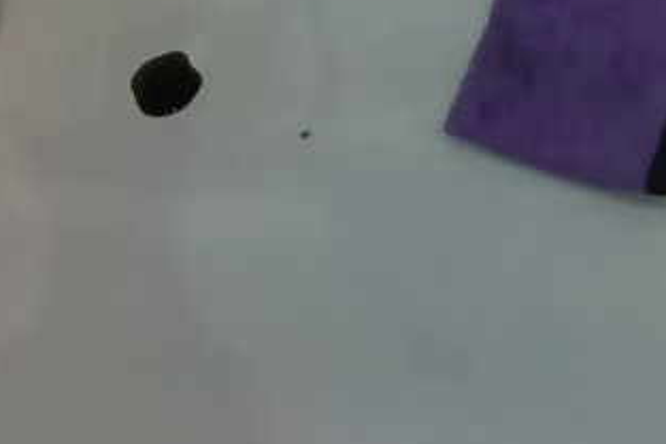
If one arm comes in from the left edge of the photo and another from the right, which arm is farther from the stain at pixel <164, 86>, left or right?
right
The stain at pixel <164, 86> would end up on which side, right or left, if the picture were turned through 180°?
right
